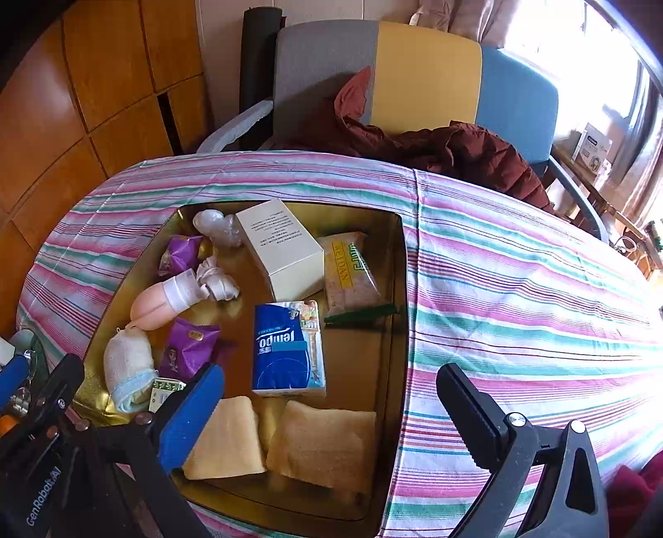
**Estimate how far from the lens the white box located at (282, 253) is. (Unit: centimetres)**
20.3 centimetres.

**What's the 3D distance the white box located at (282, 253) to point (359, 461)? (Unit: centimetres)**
16.3 centimetres.

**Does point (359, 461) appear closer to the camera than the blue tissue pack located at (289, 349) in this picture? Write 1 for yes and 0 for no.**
1

